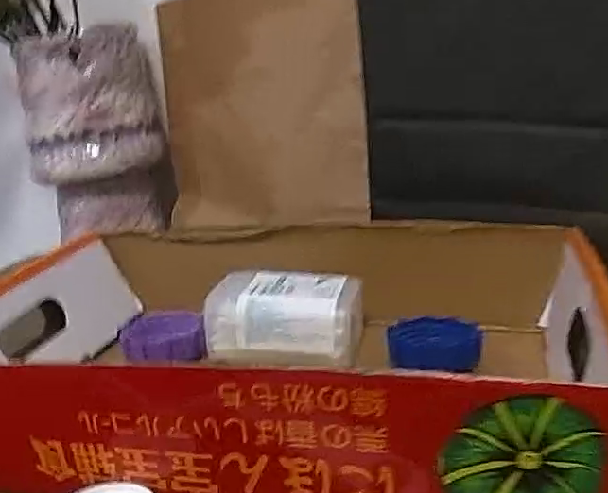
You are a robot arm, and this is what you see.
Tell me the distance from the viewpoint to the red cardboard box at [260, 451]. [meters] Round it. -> About 0.25m.
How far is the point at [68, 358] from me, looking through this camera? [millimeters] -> Its depth is about 416mm.
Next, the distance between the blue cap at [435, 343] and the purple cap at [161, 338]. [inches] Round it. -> I'd say 6in.
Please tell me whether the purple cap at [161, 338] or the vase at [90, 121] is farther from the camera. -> The more distant is the vase.
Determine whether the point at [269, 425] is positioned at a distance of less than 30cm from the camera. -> yes
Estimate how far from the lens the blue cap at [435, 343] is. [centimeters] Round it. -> It's roughly 38cm from the lens.
